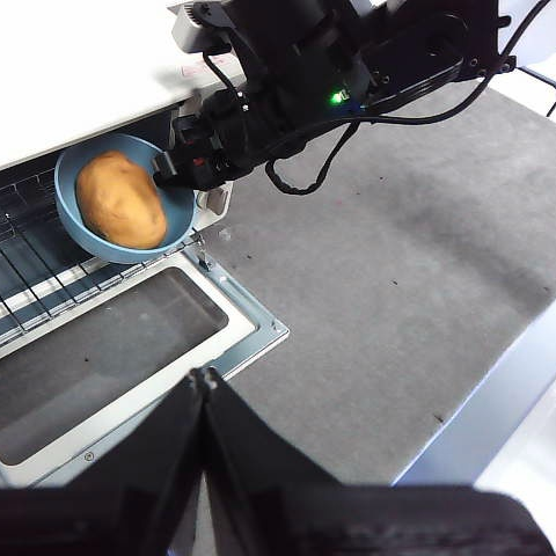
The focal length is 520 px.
[INFO] the potato at pixel (121, 199) horizontal side vs hand: left
[INFO] distance from camera to the potato at pixel (121, 199) (mm): 429
